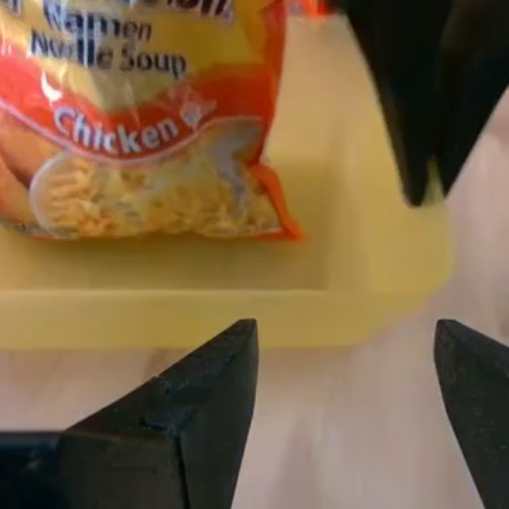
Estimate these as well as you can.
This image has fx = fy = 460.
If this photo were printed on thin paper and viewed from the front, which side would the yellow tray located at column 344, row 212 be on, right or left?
Right.

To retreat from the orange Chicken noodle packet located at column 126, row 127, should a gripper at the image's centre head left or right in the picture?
Right.

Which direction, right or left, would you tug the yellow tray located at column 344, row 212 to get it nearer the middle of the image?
Left.

